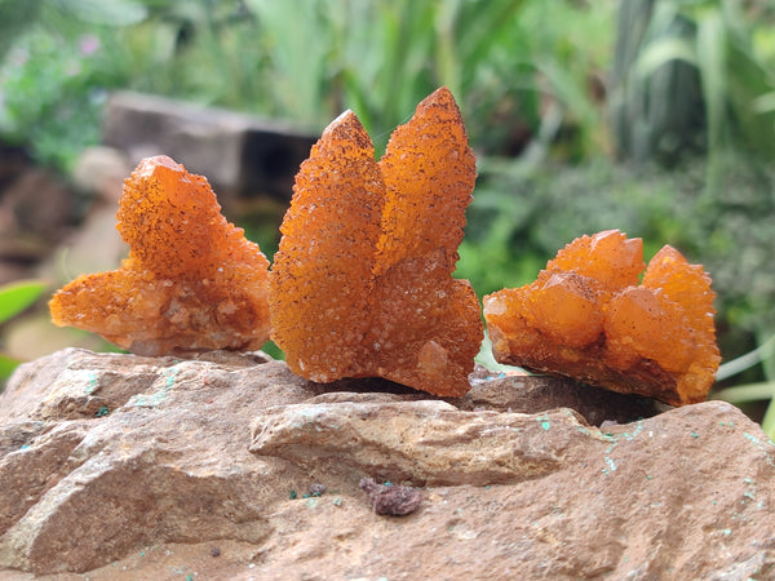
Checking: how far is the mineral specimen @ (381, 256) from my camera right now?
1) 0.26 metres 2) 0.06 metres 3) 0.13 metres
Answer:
1) 0.26 metres
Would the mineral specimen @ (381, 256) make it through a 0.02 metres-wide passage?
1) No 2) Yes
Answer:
1) No
